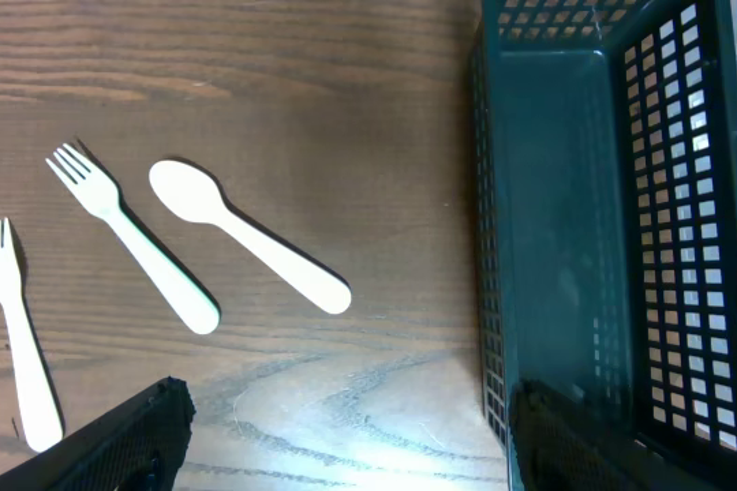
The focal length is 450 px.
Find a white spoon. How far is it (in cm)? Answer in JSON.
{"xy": [186, 188], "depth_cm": 30.5}
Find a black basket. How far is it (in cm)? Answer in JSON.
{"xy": [620, 308], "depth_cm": 29.8}
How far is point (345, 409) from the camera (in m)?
0.297
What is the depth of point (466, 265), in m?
0.305
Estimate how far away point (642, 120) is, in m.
0.282
